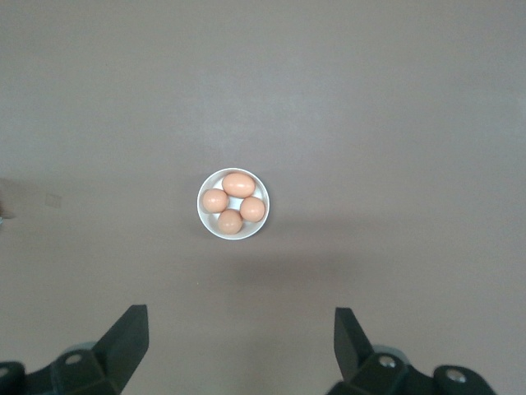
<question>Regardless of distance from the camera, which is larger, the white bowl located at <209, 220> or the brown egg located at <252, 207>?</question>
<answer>The white bowl.</answer>
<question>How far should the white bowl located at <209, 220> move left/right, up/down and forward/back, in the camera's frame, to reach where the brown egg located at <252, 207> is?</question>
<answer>7.4 cm right; 2.1 cm up; 1.9 cm back.</answer>
